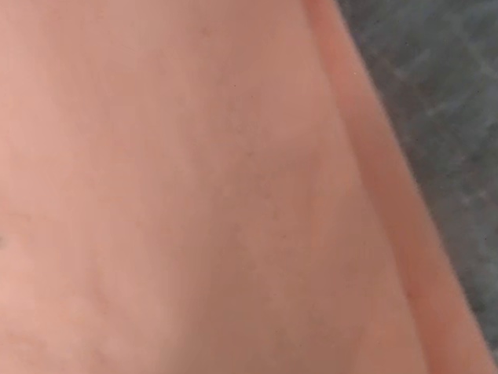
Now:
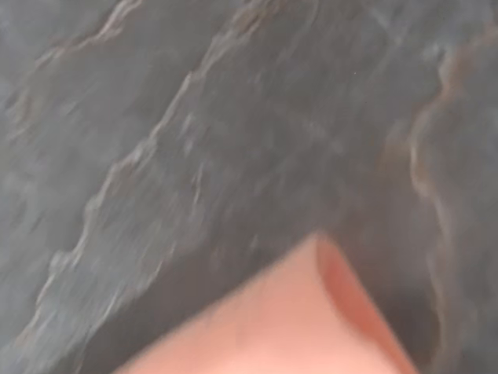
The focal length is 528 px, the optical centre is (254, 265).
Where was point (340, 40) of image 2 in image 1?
out of view
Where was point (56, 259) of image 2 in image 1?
out of view
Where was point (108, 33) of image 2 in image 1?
out of view
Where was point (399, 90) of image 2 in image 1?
out of view
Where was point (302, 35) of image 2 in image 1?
out of view
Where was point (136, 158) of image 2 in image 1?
out of view
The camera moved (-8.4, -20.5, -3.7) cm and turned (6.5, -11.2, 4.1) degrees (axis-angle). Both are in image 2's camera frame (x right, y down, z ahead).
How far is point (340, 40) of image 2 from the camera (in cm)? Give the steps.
Same point in image 1: out of view, so can't triangulate
Depth ≈ 10.9 cm
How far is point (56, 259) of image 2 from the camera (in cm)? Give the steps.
Same point in image 1: out of view, so can't triangulate
Depth ≈ 14.4 cm
